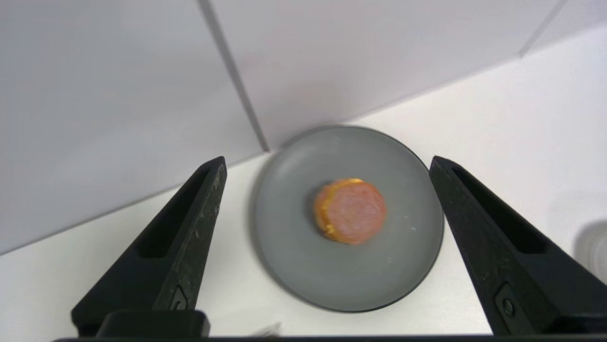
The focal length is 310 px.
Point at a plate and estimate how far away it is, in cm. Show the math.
Location: (348, 278)
Edges: (346, 311), (349, 127)
Apparent span = sqrt((349 - 346)^2 + (311 - 127)^2) = 184 px
Real span: about 23.0 cm
Depth = focal length * real span / apparent span = 310 * 23.0 / 184 = 38.8 cm
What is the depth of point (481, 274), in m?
0.091
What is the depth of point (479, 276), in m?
0.092
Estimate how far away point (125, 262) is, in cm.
7.2
